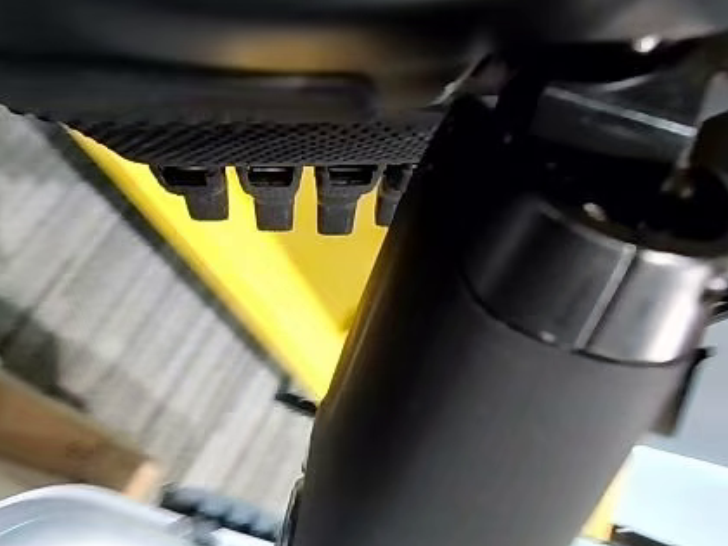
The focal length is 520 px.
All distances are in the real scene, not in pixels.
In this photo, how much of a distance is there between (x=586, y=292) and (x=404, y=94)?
0.03m

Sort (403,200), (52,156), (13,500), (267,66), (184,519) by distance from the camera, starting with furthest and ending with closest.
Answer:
(52,156), (184,519), (13,500), (403,200), (267,66)

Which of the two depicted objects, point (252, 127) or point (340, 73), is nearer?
point (340, 73)

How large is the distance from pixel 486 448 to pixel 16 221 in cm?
63.3

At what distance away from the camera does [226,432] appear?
0.91 meters

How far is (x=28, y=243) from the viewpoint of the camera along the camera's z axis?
1.880ft

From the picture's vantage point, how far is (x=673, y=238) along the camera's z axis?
0.221 ft

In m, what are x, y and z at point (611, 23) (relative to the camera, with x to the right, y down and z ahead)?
(0.024, -0.024, 0.054)

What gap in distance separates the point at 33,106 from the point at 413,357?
6.2cm

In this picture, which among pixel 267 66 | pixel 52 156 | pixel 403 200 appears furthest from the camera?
pixel 52 156

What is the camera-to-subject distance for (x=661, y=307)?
6.9cm

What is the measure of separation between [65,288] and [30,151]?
16.8 cm

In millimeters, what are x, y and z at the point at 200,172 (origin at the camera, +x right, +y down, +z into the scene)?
(-42, -26, 132)

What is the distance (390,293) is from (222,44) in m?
0.04

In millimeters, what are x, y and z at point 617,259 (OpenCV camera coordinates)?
(30, -2, 66)

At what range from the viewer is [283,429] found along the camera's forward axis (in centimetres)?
105.1

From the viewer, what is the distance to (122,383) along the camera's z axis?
71.2 centimetres

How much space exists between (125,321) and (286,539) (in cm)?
65.9

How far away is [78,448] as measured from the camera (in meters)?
0.46

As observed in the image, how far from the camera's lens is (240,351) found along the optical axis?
900 mm

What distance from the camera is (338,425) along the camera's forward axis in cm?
9.7

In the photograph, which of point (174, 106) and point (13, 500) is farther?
point (13, 500)

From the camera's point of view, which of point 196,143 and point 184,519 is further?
point 184,519
